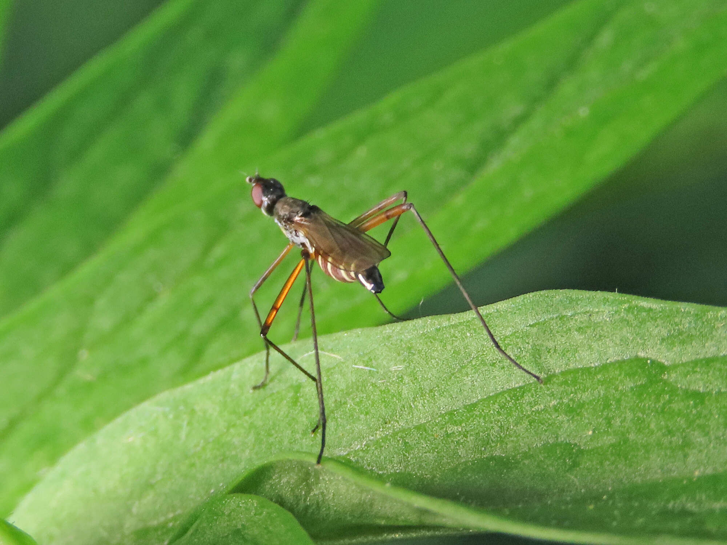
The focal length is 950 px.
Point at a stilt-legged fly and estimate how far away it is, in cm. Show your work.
Location: (334, 261)
Edges: (247, 181), (541, 381)
Size in the image = √((541 - 247)² + (381 - 181)²) = 356 px
Actual size ≈ 1.5 cm
Distance = focal length · actual size / size in the image = 950 · 1.5 / 356 = 4.0 cm
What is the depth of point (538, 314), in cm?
2.9
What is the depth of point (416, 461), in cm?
2.8
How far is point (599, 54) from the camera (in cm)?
3.8
